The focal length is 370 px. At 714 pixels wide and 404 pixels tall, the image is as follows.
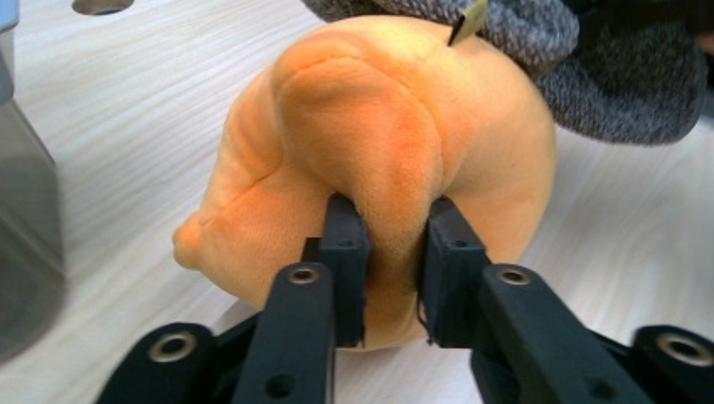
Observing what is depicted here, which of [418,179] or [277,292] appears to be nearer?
[277,292]

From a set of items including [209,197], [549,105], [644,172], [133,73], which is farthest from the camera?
[133,73]

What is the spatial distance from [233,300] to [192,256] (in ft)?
0.175

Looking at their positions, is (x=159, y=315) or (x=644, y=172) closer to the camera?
(x=159, y=315)

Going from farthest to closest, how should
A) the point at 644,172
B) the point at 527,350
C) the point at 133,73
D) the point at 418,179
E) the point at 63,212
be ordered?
the point at 133,73 → the point at 644,172 → the point at 63,212 → the point at 418,179 → the point at 527,350

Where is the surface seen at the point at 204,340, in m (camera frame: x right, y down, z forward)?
(-0.025, 0.022, 0.059)

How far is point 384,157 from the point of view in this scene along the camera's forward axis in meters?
0.087

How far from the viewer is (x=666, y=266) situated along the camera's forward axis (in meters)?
0.194

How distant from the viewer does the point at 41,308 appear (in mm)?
149

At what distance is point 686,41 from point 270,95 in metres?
0.149

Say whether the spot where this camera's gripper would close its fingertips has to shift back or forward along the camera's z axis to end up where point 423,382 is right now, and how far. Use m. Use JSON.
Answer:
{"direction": "forward", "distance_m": 0.037}

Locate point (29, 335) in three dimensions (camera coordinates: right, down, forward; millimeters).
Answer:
(-132, 54, 147)

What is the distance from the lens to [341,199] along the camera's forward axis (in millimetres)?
96

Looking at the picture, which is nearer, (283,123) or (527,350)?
(527,350)

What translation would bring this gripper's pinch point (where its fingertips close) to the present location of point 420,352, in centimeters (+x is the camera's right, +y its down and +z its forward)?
(1.8, 5.8, 4.5)

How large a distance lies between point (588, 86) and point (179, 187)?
0.672 feet

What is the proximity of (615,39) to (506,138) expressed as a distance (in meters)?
0.081

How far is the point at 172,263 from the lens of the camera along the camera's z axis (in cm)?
17.5

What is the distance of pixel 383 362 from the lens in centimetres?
15.4

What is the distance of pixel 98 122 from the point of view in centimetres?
23.0

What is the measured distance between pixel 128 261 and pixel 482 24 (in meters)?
0.182

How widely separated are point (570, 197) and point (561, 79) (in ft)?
0.326

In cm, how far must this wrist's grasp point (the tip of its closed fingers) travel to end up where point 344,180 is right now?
2.8

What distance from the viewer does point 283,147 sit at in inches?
3.84

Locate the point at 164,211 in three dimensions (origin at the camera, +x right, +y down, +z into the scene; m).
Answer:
(-0.102, 0.005, 0.193)

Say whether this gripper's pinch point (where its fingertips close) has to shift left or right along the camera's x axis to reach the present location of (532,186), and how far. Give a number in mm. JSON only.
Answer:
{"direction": "right", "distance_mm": 48}

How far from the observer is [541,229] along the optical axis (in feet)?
0.667
